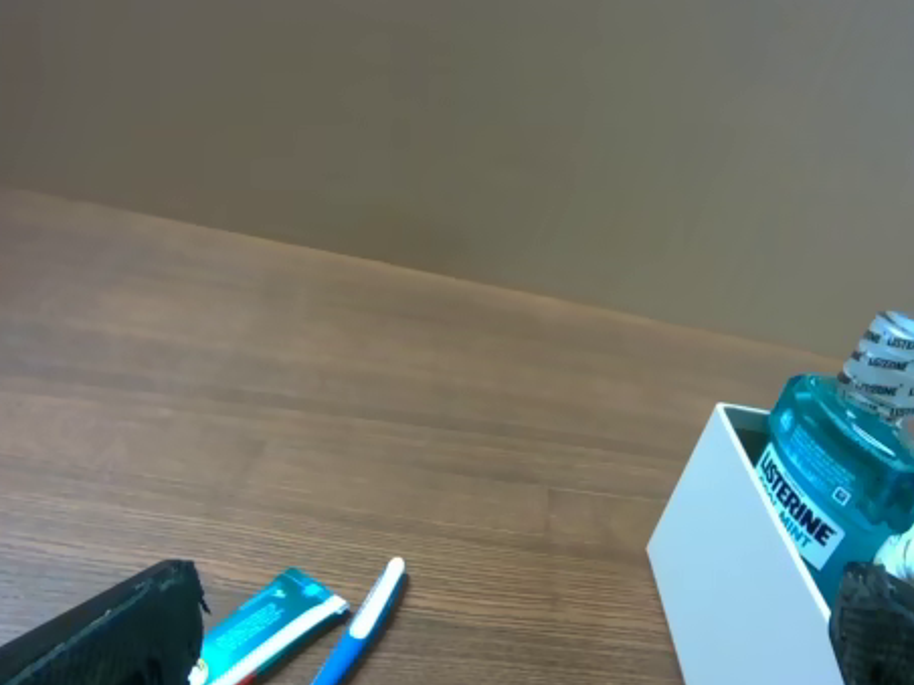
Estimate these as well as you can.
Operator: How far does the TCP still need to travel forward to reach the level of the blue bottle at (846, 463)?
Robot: 5.5 in
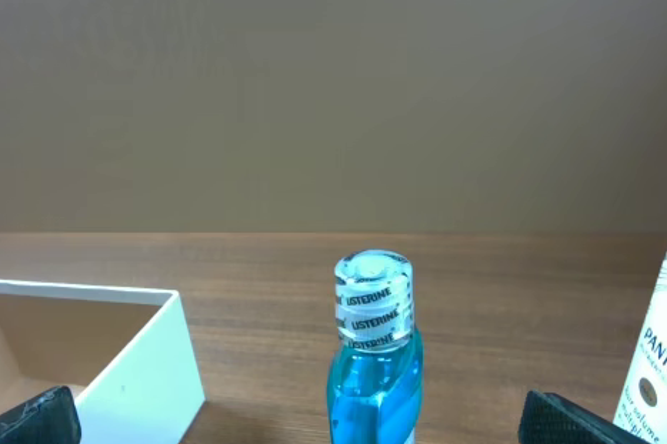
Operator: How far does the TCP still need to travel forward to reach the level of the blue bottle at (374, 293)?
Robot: 3.0 in
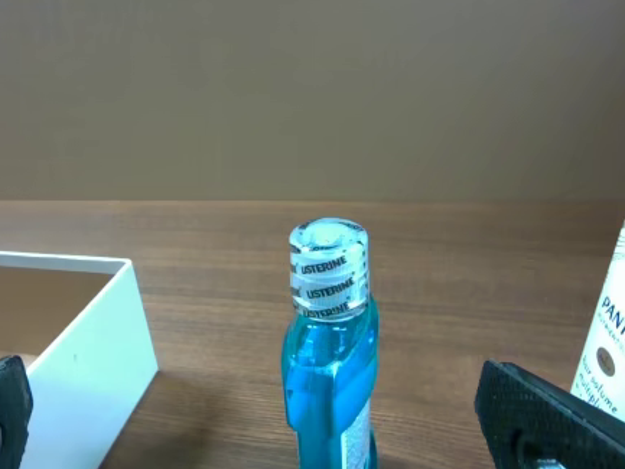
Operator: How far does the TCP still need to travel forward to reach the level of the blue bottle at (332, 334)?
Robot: 2.7 in
